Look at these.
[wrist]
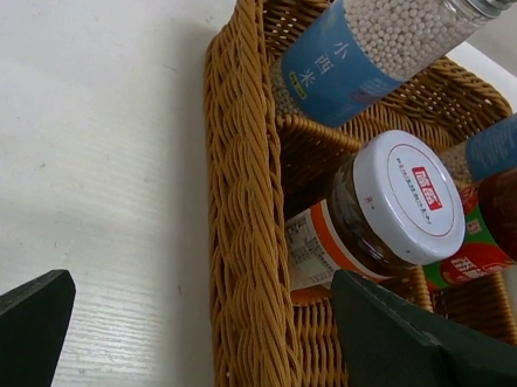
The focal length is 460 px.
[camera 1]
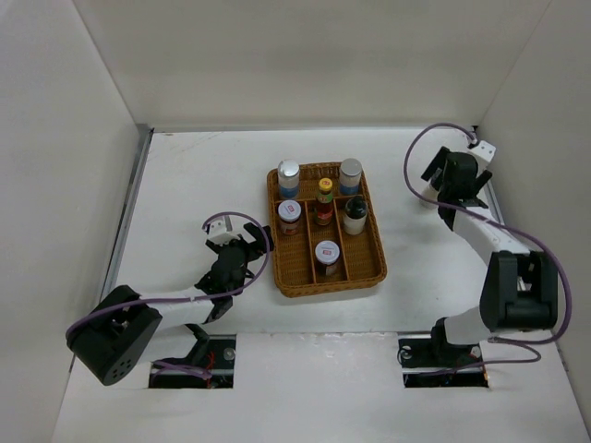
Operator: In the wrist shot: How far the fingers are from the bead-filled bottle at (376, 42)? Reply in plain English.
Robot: About 16 cm.
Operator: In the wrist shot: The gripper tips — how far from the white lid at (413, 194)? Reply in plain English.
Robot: About 11 cm from the white lid at (413, 194).
